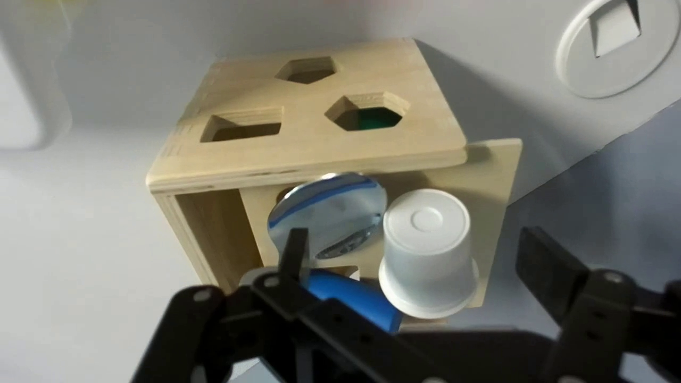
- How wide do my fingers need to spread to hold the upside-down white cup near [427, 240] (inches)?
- Around 1.6 in.
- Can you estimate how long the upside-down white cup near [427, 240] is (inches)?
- Around 2.5 in.
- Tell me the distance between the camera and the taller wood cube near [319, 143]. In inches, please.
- Around 7.1 in.
